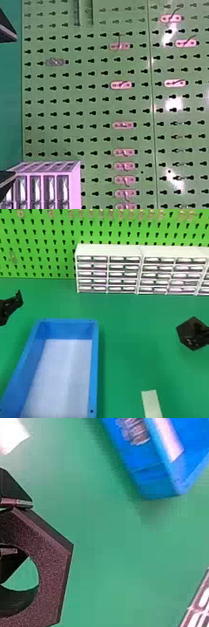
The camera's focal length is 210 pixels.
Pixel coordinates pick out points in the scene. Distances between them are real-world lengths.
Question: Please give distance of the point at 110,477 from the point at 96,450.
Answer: It comes to 2.4 inches.

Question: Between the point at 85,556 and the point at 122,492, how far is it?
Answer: 6.2 inches

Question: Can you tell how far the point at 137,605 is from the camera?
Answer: 18.3 inches or so.

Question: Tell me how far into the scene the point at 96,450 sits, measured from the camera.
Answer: The camera is 16.1 inches from the point at 96,450.

